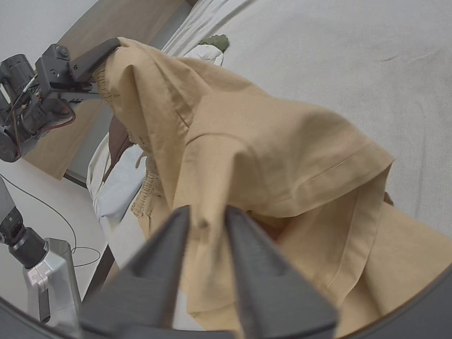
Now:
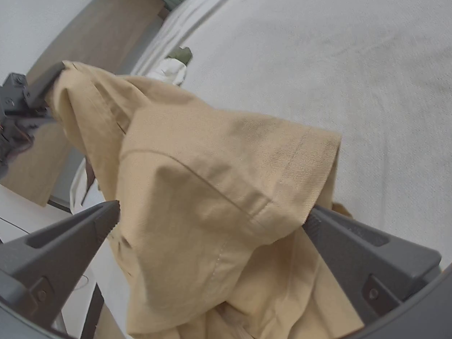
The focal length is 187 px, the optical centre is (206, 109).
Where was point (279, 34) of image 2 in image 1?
[327, 33]
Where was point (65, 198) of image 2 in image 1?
[82, 173]
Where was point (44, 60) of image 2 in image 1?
[71, 36]
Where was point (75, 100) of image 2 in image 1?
[141, 78]
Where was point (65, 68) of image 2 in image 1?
[121, 44]
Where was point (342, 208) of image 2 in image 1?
[387, 195]
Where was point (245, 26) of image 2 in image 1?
[289, 21]
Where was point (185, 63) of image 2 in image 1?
[223, 51]
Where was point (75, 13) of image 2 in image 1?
out of view
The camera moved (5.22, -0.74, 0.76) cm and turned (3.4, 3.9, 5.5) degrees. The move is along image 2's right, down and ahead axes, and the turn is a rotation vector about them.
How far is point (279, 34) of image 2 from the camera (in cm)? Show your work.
In image 1: (327, 33)
Lens distortion: too large to triangulate
Estimated depth ≈ 27.8 cm
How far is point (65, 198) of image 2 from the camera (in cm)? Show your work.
In image 1: (82, 173)
Lens distortion: too large to triangulate
Estimated depth ≈ 74.7 cm
